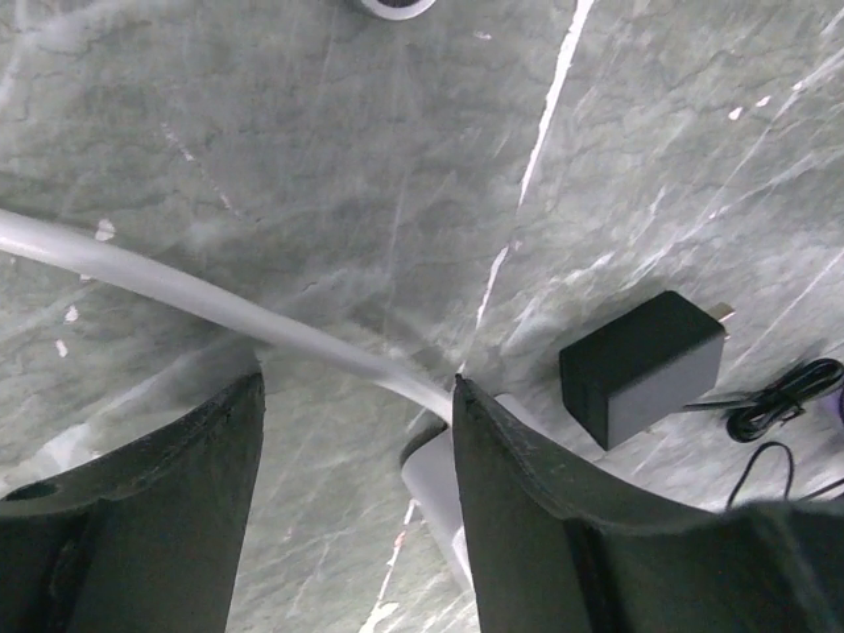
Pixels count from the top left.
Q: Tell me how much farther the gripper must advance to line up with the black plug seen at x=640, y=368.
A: 24 mm.
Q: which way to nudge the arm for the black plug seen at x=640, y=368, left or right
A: Right.
